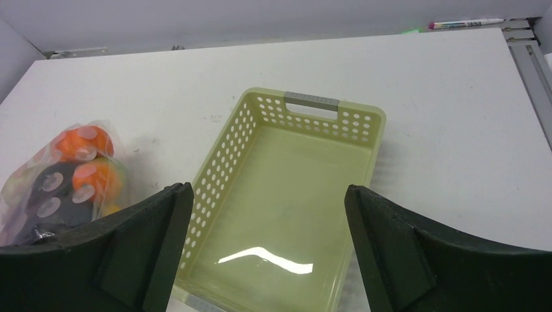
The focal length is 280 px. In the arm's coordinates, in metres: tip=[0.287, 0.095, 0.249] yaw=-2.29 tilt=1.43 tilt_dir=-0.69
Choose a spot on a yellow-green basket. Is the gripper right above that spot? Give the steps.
Yellow-green basket: at (267, 253)
Where the gripper would land: (311, 271)
Offset right in the picture: about -0.059 m
Offset up in the picture: about 0.026 m
Picture right, in the arm's axes = (cos(yaw), sin(yaw)) = (cos(-2.29), sin(-2.29)) = (-0.659, -0.752)
Picture up, in the arm's axes = (-sin(yaw), cos(yaw)) = (0.752, -0.659)
Move = offset right * picture right + offset up * picture up = -0.059 * (-0.659, -0.752) + 0.026 * (0.752, -0.659) = (0.058, 0.027) m
Goal = tip + move = (0.287, 0.095) + (0.058, 0.027) = (0.345, 0.122) m
Length of the move = sqrt(0.058^2 + 0.027^2) = 0.064 m
Lined up (within 0.02 m)? 0.064 >= 0.02, so no
